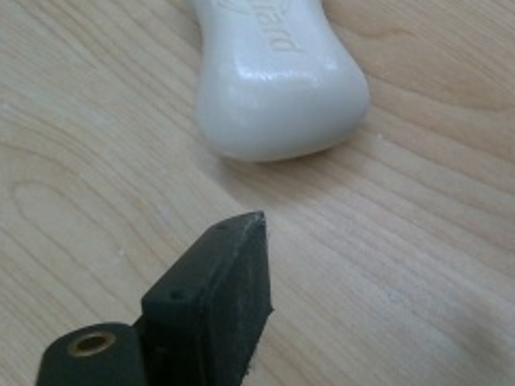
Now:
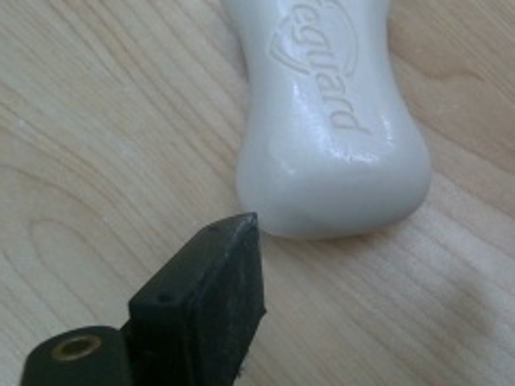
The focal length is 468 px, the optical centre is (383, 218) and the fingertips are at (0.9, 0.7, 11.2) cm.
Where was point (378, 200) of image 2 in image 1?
[322, 114]
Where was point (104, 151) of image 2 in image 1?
[80, 121]
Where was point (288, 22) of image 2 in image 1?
out of view
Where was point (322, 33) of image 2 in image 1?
out of view
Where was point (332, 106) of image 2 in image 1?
[271, 35]
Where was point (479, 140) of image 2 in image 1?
[416, 81]
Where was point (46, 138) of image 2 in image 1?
[27, 116]
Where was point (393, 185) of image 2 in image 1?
[333, 97]
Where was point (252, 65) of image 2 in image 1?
[202, 18]
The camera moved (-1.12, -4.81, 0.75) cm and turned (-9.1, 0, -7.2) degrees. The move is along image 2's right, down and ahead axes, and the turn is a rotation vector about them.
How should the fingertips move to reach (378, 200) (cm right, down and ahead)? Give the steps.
Same point in image 1: (322, 114)
Lens distortion: small
Without the rotation = (322, 114) rotated by (9.1, 0, 7.2) degrees = (338, 25)
Parallax in y = 25 − 200 = -175 px
Pixels from centre = 25 − 218 = -193 px
Depth = (focal length × move down − pixels from centre × move ahead) / parallax = (468 × (-4.81) − (-193) × 0.75) / (-175) = (-2251.08 − (-144.75)) / (-175) = -2106.33 / (-175) = 12.0 cm
Right of the camera = (x − centre x) × depth / focal length = (378 − 383) × 12.0 / 468 = -0.1 cm
Down from the camera = (y − centre y) × depth / focal length = (200 − 218) × 12.0 / 468 = -0.5 cm
From the fingertips = (right, down, depth) − fingertips = (-0.1, -0.5, 12.0) − (0.9, 0.7, 11.2) = (-1.0, -1.2, 0.8) cm
Between the fingers? maybe
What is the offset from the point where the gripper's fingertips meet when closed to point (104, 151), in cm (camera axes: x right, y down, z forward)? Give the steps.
Same point in image 1: (80, 121)
Lens distortion: small
Without the rotation = (80, 121) rotated by (9.1, 0, 7.2) degrees = (84, 0)
Parallax in y = 0 − 151 = -151 px
Pixels from centre = 0 − 218 = -218 px
Depth = (focal length × move down − pixels from centre × move ahead) / parallax = (468 × (-4.81) − (-218) × 0.75) / (-151) = (-2251.08 − (-163.5)) / (-151) = -2087.58 / (-151) = 13.8 cm
Right of the camera = (x − centre x) × depth / focal length = (104 − 383) × 13.8 / 468 = -8.2 cm
Down from the camera = (y − centre y) × depth / focal length = (151 − 218) × 13.8 / 468 = -2.0 cm
From the fingertips = (right, down, depth) − fingertips = (-8.2, -2.0, 13.8) − (0.9, 0.7, 11.2) = (-9.1, -2.7, 2.6) cm
Between the fingers? no
